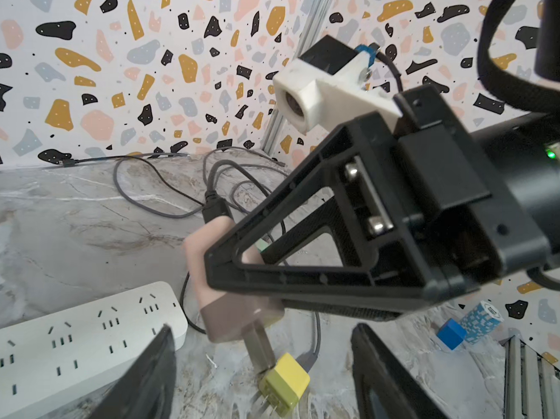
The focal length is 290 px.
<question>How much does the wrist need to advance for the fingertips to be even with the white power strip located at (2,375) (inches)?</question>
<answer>3.1 in</answer>
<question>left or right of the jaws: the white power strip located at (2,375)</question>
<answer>Left</answer>
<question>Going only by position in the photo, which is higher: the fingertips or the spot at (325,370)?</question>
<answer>The fingertips</answer>
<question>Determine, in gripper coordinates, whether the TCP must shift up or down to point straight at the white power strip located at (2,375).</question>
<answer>Down</answer>
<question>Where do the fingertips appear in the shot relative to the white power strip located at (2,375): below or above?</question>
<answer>Above</answer>
